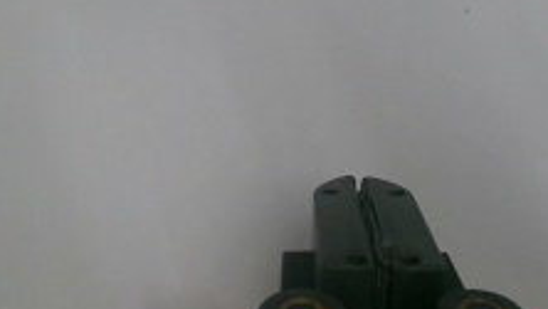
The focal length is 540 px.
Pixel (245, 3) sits 13.2 cm from the camera.
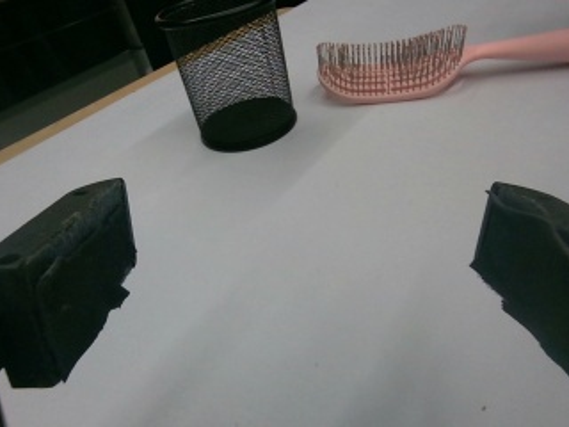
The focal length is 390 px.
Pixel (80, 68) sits 163.7 cm from the camera.
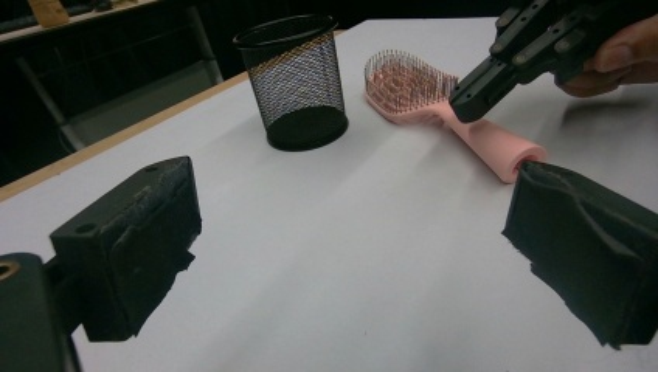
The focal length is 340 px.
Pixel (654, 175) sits 21.2 cm from the camera.
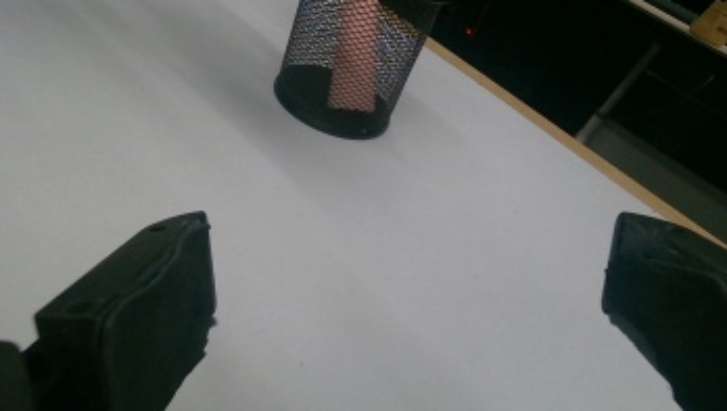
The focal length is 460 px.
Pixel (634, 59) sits 143.0 cm from the camera.
